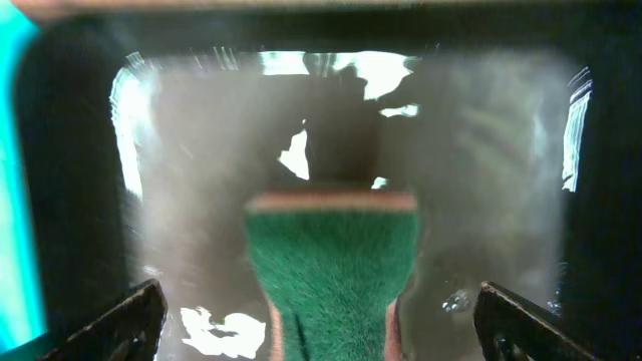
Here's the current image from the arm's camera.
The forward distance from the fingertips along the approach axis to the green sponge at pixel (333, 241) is 1.1 centimeters.
